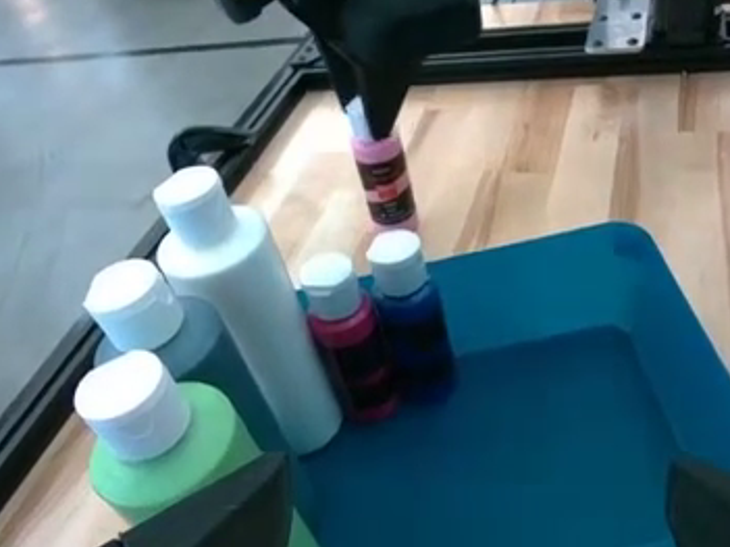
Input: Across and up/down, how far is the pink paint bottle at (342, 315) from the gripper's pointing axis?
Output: 4.8 cm to the left, then 3.3 cm down.
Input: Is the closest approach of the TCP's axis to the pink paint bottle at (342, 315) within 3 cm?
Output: Nope.
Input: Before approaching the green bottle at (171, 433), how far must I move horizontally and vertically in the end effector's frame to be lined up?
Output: 8.6 cm to the left, then 3.4 cm down.
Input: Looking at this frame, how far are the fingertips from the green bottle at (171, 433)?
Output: Around 12.8 cm.
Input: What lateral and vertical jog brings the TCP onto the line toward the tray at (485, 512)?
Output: 2.2 cm to the right, then 12.6 cm down.
